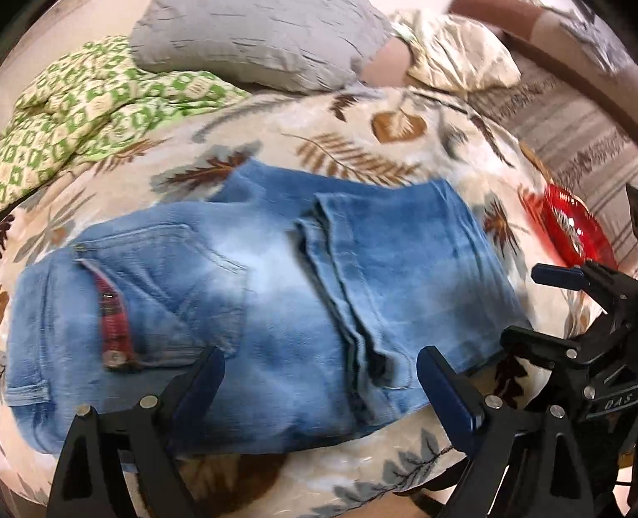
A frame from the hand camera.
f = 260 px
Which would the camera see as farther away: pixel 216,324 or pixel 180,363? pixel 216,324
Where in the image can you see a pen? not in frame
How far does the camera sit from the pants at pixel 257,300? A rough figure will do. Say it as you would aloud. one hundred sixty-six millimetres
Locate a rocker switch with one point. rocker switch not found
